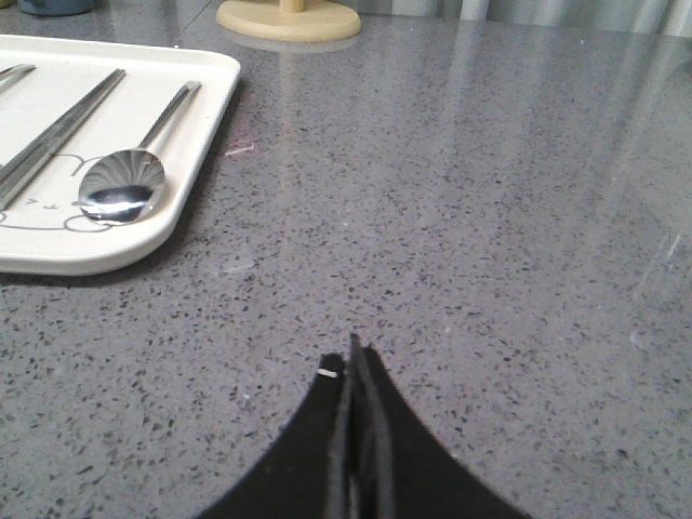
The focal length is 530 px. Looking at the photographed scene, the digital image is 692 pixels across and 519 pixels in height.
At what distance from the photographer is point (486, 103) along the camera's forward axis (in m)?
0.405

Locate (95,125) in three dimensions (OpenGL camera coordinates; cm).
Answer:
(-14.6, 7.2, -31.7)

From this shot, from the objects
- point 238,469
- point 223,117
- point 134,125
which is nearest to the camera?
point 238,469

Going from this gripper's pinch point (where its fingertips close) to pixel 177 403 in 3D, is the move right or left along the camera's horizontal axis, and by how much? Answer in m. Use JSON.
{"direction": "left", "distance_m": 0.054}

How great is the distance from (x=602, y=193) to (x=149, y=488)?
0.269 m

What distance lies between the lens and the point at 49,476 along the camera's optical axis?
0.143 m

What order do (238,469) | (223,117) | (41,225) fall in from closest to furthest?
(238,469), (41,225), (223,117)

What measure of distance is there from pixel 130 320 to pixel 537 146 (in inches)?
10.62

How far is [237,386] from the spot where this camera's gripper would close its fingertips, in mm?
68

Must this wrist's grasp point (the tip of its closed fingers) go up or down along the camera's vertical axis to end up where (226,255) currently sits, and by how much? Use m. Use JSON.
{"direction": "up", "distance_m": 0.028}

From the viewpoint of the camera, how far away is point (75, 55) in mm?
403

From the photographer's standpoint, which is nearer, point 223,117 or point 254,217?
point 254,217

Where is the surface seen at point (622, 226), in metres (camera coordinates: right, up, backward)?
(0.141, 0.010, -0.272)

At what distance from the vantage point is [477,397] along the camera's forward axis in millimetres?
176

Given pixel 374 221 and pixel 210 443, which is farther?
pixel 374 221

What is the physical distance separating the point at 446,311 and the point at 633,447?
0.245 ft

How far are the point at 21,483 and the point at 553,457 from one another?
0.486 ft

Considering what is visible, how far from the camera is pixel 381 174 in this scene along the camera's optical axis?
0.298 metres

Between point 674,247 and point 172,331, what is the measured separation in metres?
0.233

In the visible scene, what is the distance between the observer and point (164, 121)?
0.324 m

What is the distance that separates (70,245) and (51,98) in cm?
17.0

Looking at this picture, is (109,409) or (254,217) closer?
(109,409)

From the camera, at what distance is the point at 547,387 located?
0.595 feet

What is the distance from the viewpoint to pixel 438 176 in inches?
11.84

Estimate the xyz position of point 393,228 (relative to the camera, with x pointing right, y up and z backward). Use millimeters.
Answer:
(24, 9, -254)

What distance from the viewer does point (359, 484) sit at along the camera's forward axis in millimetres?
96

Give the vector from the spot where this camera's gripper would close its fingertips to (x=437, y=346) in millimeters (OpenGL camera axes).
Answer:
(31, -4, -77)
